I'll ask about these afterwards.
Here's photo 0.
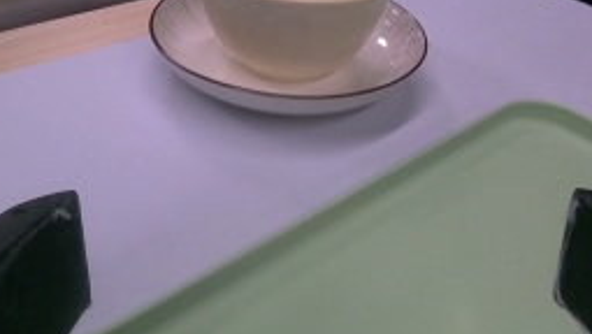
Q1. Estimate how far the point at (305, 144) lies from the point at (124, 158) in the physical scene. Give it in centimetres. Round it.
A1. 10 centimeters

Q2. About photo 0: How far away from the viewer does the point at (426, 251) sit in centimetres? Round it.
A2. 23 centimeters

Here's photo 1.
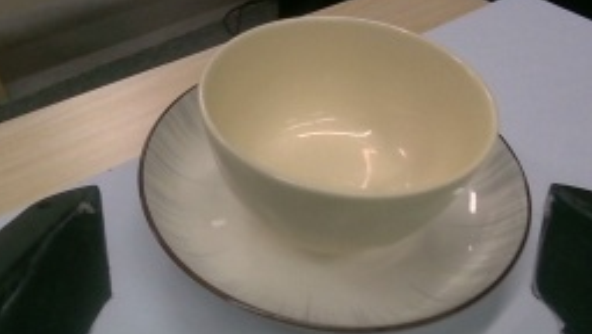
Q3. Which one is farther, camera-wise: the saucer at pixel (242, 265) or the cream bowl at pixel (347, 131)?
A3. The cream bowl

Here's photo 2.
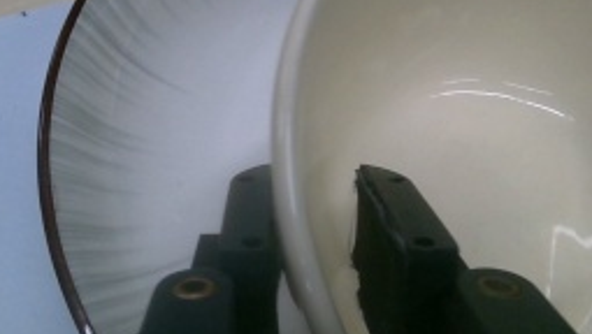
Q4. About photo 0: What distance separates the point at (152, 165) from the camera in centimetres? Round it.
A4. 26 centimeters

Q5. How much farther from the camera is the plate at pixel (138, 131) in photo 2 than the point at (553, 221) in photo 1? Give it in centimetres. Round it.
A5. 3 centimeters

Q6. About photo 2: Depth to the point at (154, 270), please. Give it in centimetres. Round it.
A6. 11 centimeters

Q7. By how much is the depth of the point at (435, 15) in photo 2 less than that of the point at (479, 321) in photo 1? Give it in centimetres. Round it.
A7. 9 centimeters

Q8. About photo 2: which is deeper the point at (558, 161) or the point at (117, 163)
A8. The point at (558, 161)

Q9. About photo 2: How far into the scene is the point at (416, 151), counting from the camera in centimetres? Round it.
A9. 13 centimeters

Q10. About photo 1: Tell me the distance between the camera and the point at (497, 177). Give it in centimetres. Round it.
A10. 25 centimeters

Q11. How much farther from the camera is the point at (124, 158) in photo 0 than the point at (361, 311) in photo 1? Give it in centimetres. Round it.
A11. 6 centimeters

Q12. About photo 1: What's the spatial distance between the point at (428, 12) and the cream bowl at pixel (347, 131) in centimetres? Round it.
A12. 24 centimeters

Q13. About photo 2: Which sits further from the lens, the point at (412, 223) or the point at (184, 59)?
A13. The point at (184, 59)

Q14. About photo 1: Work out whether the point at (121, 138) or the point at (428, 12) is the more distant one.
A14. The point at (428, 12)

